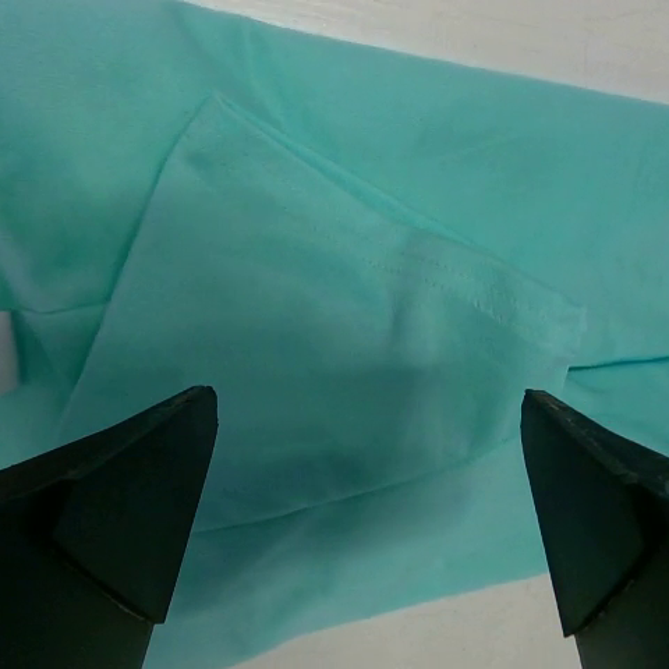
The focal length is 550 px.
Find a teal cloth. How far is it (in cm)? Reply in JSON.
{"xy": [372, 243], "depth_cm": 20.2}
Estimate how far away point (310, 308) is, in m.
0.197
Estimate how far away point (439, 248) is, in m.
0.213
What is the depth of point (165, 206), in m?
0.176
